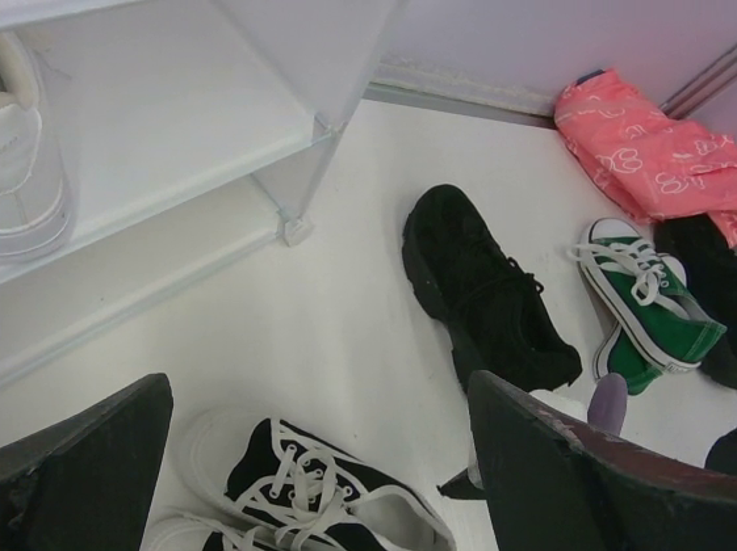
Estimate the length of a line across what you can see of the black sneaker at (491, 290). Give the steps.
Real size ≈ 10.5 cm
Edges: (437, 319), (525, 273)
Size in pixels = √((525 − 437)² + (319 − 273)²) = 99 px
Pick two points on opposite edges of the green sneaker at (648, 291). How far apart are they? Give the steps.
Real size ≈ 8.9 cm
Edges: (618, 318), (671, 272)
Size in pixels = √((671 − 618)² + (318 − 272)²) = 70 px
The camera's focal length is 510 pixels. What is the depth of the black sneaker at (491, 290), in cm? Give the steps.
Distance = focal length × real size / size in pixels = 510 × 10.5 / 99 = 54.1 cm
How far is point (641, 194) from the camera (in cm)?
73.2
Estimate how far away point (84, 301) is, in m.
0.457
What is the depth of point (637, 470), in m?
0.076
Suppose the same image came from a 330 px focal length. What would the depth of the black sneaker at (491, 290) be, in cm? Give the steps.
Distance = focal length × real size / size in pixels = 330 × 10.5 / 99 = 35.0 cm
